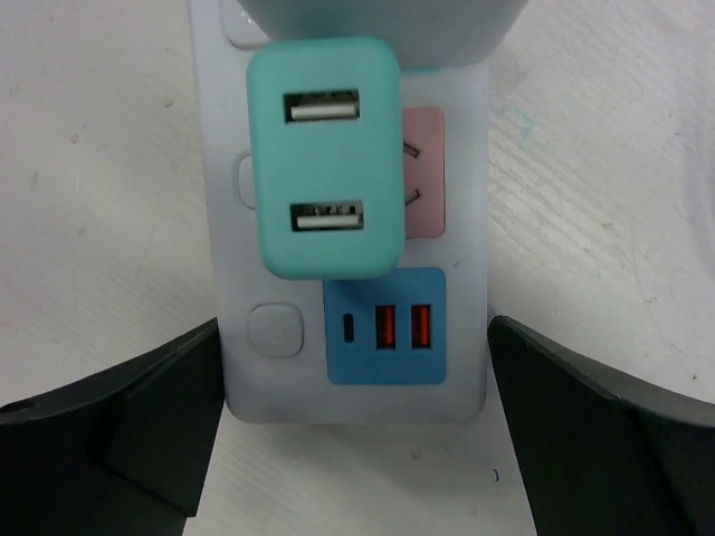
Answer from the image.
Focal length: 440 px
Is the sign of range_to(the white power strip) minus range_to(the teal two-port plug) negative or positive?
positive
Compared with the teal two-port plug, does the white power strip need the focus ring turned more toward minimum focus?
no
